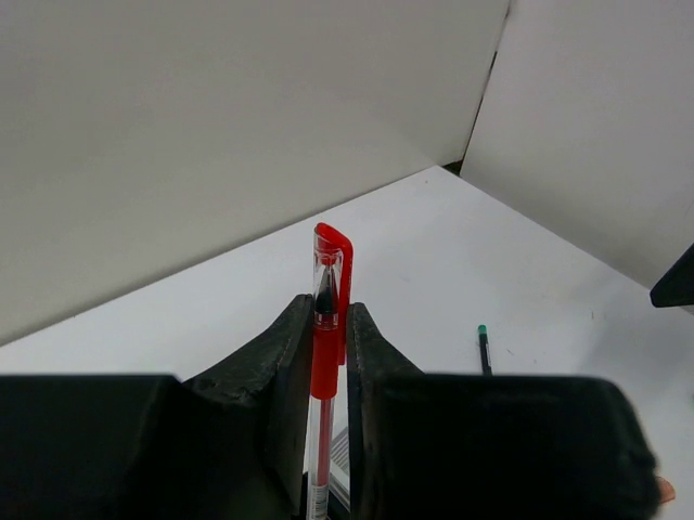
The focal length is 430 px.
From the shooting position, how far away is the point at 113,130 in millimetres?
373

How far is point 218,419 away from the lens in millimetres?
44

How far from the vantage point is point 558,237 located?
2.204ft

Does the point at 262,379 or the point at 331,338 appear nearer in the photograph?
the point at 262,379

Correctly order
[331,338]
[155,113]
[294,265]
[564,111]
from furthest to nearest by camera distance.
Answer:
1. [564,111]
2. [294,265]
3. [155,113]
4. [331,338]

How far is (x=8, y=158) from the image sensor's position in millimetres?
332

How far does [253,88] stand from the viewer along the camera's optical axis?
44.2 centimetres

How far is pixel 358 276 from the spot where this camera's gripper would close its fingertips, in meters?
0.40

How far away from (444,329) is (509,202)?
390mm

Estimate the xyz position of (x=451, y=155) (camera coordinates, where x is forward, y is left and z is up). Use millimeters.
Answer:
(810, -199, 207)

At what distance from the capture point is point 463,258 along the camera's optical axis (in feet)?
1.99

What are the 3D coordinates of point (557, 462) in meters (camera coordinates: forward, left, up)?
(0.030, -0.015, -0.014)

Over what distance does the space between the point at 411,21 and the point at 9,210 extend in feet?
1.59

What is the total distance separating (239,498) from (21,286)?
0.45 meters

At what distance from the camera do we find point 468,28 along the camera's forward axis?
0.62 meters

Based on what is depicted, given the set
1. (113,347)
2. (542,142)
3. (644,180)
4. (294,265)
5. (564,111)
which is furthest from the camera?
(542,142)

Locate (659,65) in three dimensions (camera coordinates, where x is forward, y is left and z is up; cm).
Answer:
(54.2, -40.2, 25.5)

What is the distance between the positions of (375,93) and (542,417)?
1.944 ft

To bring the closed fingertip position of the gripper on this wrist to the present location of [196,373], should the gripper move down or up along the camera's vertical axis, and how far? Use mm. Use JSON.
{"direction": "down", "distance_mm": 92}

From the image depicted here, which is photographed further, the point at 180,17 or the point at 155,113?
the point at 155,113

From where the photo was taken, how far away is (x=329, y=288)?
0.14 meters

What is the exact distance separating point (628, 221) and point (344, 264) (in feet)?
2.18

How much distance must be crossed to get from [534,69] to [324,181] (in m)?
0.38

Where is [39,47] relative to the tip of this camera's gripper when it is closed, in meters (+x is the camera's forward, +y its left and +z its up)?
(0.155, 0.216, 0.174)

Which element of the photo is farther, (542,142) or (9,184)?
(542,142)

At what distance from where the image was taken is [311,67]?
1.564ft

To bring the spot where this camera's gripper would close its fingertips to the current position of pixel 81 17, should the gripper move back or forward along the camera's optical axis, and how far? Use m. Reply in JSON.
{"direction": "forward", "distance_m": 0.162}
